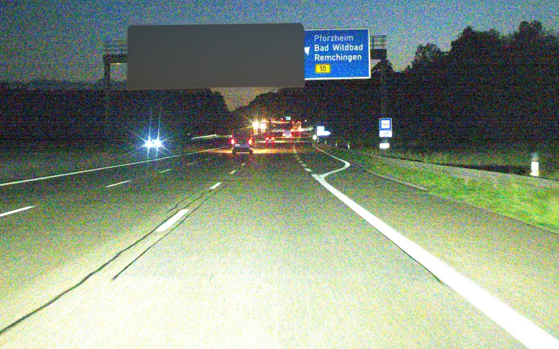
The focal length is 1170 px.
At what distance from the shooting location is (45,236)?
17303 mm

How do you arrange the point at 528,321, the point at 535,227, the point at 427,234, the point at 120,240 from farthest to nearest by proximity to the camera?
the point at 535,227 → the point at 427,234 → the point at 120,240 → the point at 528,321

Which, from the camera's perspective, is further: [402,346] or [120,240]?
[120,240]

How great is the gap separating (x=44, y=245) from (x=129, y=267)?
293 centimetres

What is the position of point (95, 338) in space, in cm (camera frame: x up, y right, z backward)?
(-122, -138, -879)

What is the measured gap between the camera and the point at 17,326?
364 inches

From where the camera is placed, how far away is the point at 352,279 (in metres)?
12.6

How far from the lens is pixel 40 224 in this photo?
19.8 m

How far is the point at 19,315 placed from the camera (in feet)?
32.1

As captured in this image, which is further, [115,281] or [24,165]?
[24,165]

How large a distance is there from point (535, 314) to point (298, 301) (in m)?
2.14

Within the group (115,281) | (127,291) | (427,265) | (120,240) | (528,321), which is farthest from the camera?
(120,240)

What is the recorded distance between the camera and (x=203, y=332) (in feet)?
29.8

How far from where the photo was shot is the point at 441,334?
29.9ft

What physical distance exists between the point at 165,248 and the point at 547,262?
5006 mm

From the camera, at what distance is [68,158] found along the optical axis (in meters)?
56.4

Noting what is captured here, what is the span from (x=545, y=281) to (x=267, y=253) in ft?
12.9

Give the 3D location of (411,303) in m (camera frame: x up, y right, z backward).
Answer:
(-1.19, 1.22, -10.85)

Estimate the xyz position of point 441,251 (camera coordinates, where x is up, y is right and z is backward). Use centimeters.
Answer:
(-104, 220, -1587)

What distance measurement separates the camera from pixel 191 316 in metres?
9.91

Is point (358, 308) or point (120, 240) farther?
point (120, 240)

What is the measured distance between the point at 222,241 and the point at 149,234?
4.37 feet

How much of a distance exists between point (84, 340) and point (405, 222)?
13.2 meters
